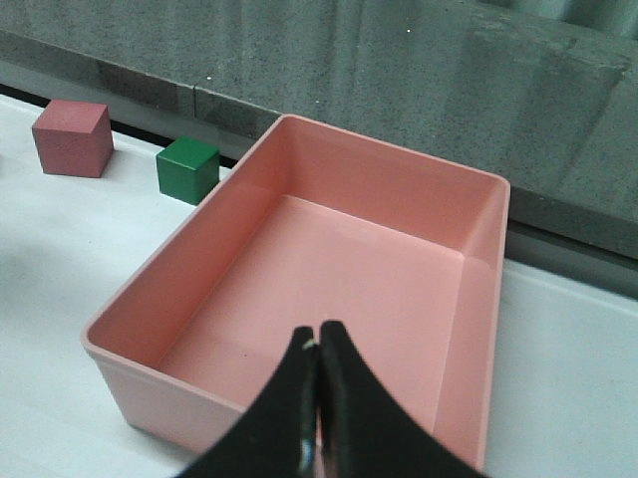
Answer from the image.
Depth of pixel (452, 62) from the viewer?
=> 70.3 cm
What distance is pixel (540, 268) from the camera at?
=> 53.8 cm
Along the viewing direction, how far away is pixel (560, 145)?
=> 55.9 cm
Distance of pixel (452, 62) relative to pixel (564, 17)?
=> 39.7 cm
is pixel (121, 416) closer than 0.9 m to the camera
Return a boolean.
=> true
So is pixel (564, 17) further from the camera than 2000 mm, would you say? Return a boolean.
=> false
